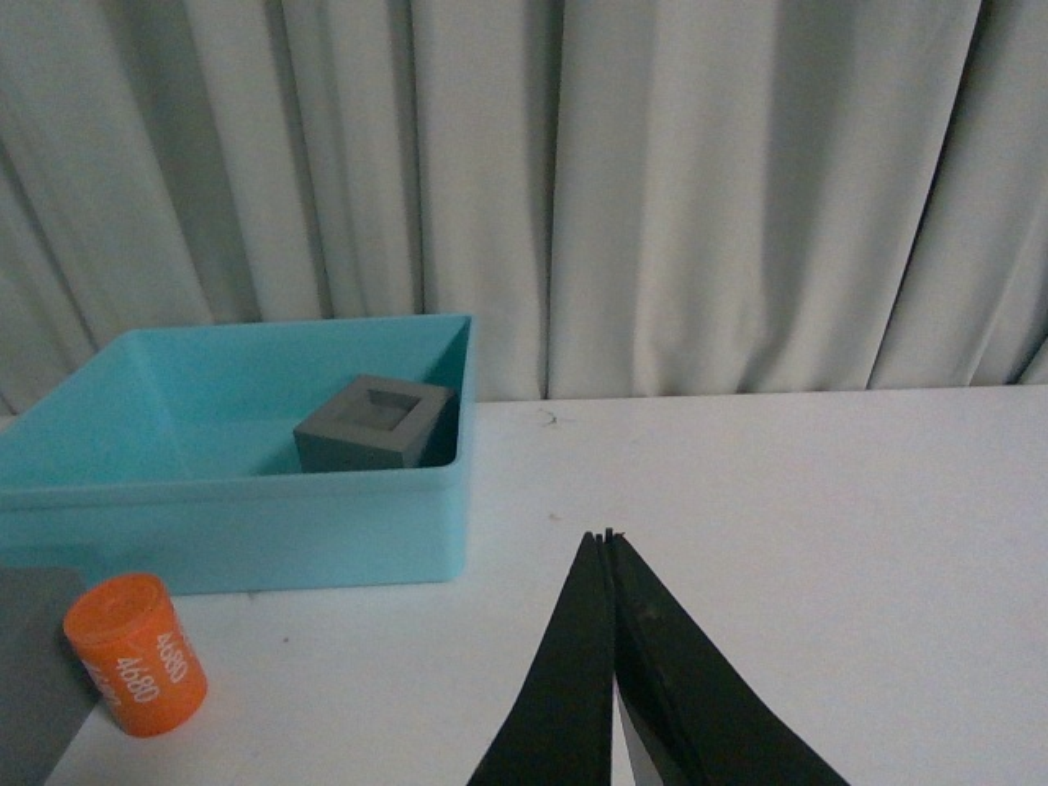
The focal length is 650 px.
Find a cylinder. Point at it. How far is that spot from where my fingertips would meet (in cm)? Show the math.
Where the fingertips would meet: pixel (576, 547), depth ~ 10.0 cm
Cylinder: pixel (138, 652), depth ~ 32.0 cm
Ahead = object depth - fingertip depth = 32.0 - 10.0 = 22.0 cm
Right of the fingertips ~ -20.0 cm
Down from the fingertips ~ 10.2 cm
Distance = sqrt(ahead**2 + right**2 + down**2) = sqrt(22.0**2 + (-20.0)**2 + 10.2**2) = 31.4 cm
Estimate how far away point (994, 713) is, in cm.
35.3
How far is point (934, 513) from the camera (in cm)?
48.9
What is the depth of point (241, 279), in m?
0.588
